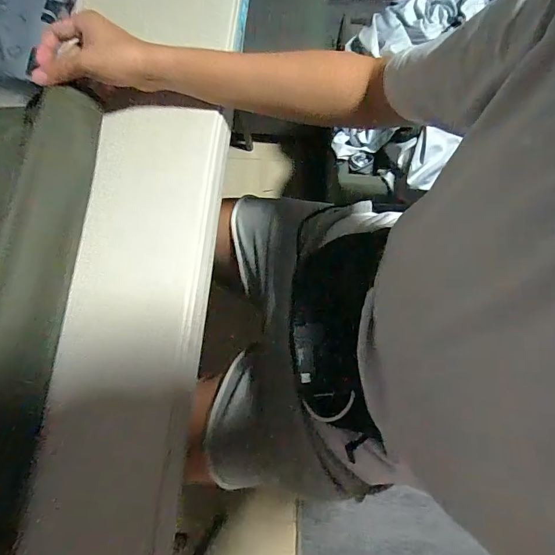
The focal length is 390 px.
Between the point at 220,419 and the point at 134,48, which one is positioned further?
the point at 220,419

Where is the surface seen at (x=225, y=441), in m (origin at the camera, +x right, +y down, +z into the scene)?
(-0.068, 0.214, 0.555)

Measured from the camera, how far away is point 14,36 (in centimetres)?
45.2

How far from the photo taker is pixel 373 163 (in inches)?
35.54

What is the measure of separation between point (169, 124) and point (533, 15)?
0.375 meters

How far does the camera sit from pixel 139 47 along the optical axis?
39.5 centimetres

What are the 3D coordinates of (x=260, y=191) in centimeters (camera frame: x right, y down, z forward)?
(-5.4, -29.8, 126.8)

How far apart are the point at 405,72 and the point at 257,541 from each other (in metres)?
1.051

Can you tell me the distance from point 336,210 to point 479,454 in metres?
0.390

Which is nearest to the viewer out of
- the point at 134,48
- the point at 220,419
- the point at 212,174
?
the point at 134,48

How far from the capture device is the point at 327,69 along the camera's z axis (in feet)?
1.352

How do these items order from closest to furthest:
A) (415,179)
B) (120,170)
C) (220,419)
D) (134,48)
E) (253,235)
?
1. (134,48)
2. (120,170)
3. (220,419)
4. (253,235)
5. (415,179)

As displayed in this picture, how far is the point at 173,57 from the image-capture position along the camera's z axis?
1.319 ft

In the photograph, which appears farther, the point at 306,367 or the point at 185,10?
the point at 185,10

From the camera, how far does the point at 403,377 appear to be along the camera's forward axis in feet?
1.250

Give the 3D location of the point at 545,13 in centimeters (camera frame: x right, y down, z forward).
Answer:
(17.2, -17.0, 22.3)

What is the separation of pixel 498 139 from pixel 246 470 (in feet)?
1.618

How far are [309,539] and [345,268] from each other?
766 mm

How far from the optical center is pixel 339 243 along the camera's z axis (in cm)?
53.4

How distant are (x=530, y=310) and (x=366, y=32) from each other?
867mm

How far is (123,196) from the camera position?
463 millimetres

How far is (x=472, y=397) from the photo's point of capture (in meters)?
0.297

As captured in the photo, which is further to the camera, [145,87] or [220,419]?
[220,419]
